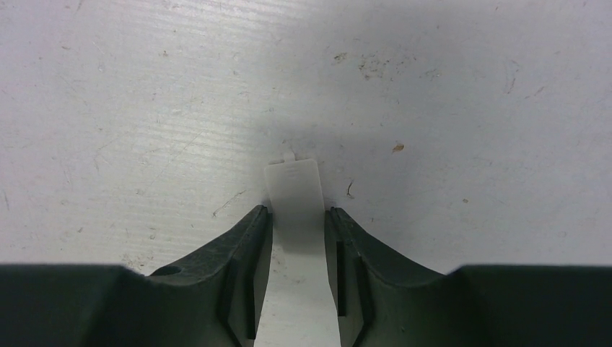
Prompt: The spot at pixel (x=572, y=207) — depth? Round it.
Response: 0.15 m

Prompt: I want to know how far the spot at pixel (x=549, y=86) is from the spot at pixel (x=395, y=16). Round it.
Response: 0.07 m

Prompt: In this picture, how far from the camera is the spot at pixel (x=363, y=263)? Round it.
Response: 0.08 m

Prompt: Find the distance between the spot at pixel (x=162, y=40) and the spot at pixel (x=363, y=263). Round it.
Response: 0.11 m

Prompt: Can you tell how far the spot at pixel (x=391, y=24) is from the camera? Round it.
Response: 0.12 m

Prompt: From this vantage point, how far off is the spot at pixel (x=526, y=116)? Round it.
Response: 0.13 m

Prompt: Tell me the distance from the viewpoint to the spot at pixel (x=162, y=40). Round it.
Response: 0.12 m

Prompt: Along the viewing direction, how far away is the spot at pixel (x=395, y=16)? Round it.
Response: 0.12 m

